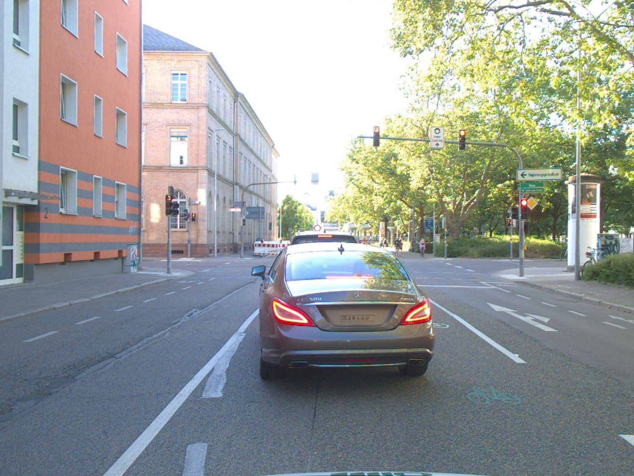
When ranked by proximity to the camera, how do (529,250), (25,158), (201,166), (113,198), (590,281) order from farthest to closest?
(529,250) > (201,166) > (113,198) > (590,281) > (25,158)

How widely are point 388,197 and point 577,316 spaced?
2207 inches

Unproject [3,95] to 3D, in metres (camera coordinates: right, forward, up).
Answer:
(-7.91, 16.54, 3.43)

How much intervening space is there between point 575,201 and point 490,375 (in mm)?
23423

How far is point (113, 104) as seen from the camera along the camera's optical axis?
973 inches

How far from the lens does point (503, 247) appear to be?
48.1 meters

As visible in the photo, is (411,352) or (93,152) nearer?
(411,352)

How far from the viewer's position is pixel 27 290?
17.7m

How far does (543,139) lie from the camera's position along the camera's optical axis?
46.0 meters

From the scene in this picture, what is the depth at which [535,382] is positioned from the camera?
6.81 m

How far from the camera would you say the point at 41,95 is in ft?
61.3

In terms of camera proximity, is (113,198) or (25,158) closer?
(25,158)

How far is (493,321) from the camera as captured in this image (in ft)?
39.0

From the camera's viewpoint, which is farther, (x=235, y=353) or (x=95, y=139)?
(x=95, y=139)

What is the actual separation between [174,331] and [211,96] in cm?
3871

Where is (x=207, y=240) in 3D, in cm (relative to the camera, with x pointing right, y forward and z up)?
(-765, 4539, -15)

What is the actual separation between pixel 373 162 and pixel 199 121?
1232 inches

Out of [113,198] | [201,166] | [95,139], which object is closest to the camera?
[95,139]

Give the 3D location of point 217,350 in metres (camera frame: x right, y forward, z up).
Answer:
(-1.37, 8.91, -1.48)

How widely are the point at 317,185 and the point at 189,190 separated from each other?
376 inches

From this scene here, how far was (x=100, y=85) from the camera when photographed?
23253mm

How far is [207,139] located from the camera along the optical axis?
45.0 metres

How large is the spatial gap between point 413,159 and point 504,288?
1432 inches
